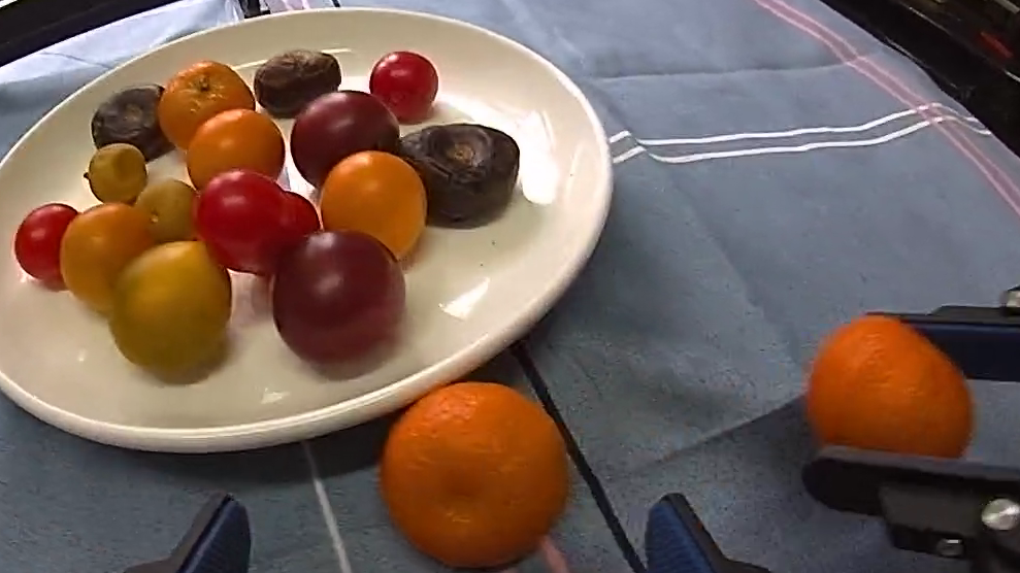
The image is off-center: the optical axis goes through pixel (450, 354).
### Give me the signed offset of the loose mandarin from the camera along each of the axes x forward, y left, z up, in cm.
[13.6, -0.6, -2.9]

